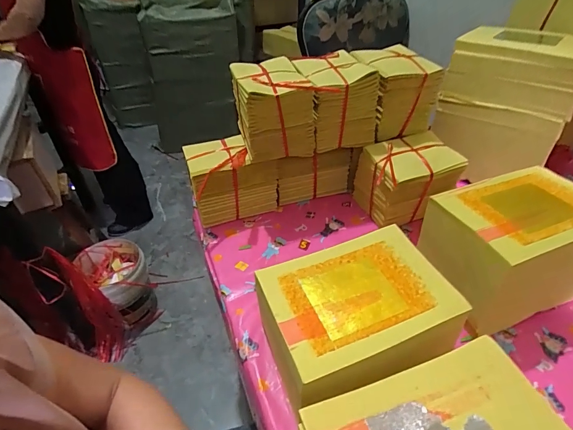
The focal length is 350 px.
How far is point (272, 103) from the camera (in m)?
0.600
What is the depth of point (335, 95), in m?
0.647
